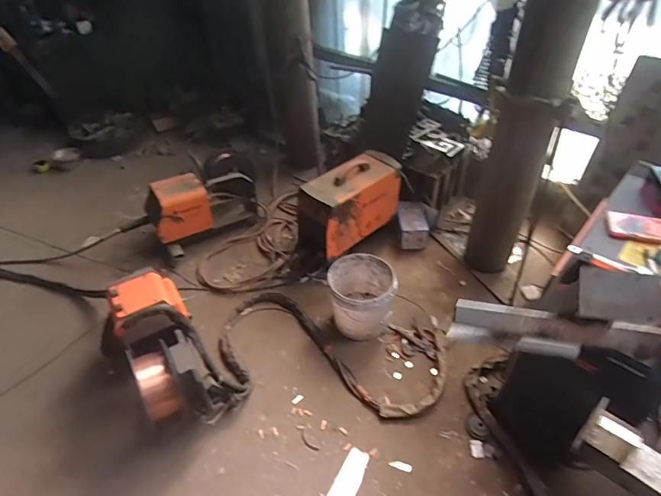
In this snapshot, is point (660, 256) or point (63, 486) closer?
point (660, 256)

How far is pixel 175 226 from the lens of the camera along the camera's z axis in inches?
78.09

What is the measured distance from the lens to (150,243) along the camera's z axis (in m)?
2.016

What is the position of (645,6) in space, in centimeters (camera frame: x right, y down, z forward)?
(117.1, -89.9, 160.5)

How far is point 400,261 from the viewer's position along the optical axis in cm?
200.4

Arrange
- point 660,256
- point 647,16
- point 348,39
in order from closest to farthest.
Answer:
point 660,256, point 647,16, point 348,39

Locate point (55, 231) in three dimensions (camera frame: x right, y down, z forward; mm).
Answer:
(-1469, -88, 2303)

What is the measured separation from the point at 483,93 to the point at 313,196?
101.7 cm

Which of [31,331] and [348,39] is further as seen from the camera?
[348,39]

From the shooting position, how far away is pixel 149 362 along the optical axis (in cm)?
127.6

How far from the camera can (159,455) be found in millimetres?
1403

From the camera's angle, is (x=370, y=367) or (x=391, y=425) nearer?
(x=391, y=425)

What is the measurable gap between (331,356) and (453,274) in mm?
723

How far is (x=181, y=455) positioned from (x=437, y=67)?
1.937 meters

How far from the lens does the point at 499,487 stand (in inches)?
52.22

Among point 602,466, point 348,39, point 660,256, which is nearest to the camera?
point 602,466

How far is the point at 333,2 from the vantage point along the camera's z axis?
7.747 ft

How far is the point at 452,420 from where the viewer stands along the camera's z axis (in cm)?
148.6

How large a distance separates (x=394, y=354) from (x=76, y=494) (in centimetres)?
114.2

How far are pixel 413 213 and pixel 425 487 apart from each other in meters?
1.210

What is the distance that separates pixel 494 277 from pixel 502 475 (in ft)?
2.819

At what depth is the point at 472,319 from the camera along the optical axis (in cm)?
34.4

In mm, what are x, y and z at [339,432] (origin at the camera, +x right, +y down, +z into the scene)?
(30, 626, 1466)
